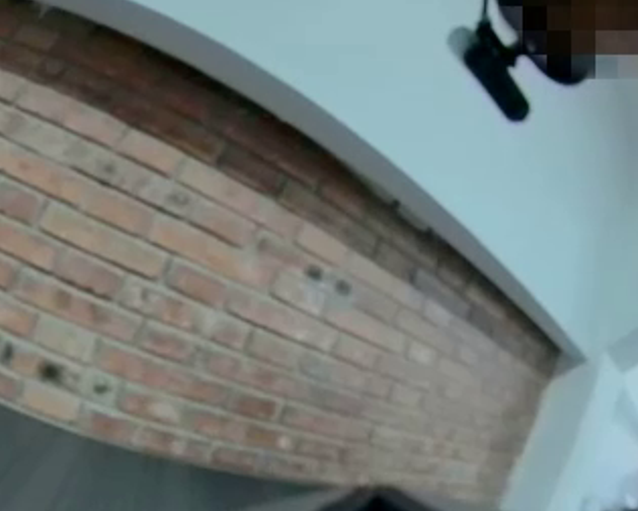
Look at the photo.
- closest between the red brick wall at (x=128, y=286) and pixel (x=379, y=309): the red brick wall at (x=128, y=286)
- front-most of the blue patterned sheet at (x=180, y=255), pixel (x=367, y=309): can't see any blue patterned sheet
